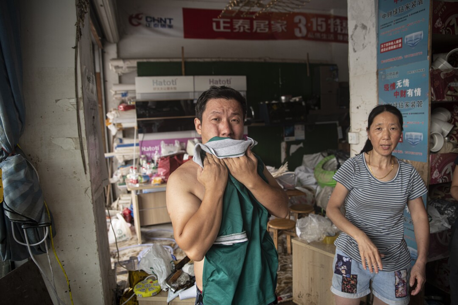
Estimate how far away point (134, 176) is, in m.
4.574
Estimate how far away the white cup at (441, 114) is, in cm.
270.1
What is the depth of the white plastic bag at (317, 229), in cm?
276.6
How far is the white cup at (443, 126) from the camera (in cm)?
259.4
